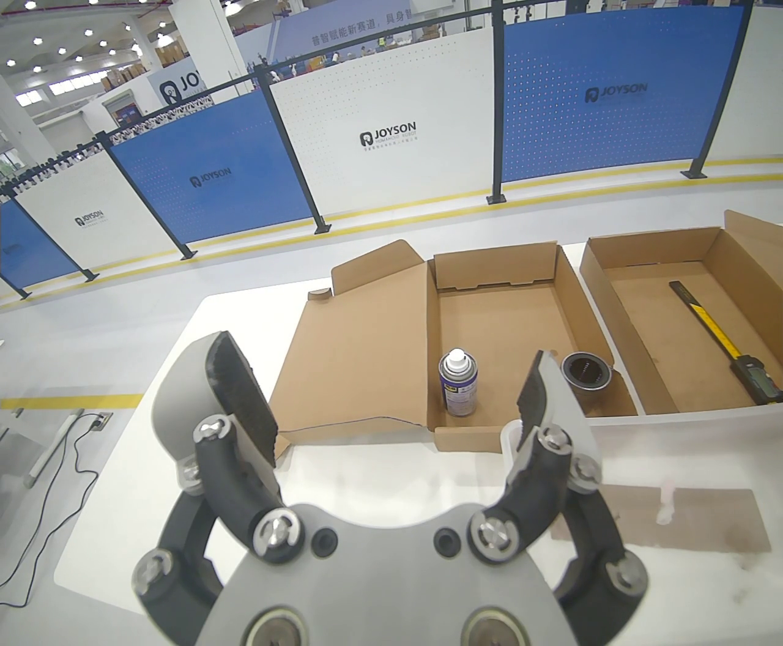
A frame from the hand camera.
Edge to edge, how wide is the spray can?
My estimate is 4.3 cm.
Roughly how far is the black sleeve at x=585, y=372 from the spray can at x=459, y=383 in the actual scene?
Around 15.0 cm.
Guess how far the spray can is from the lens.
It's roughly 32.4 cm from the lens.
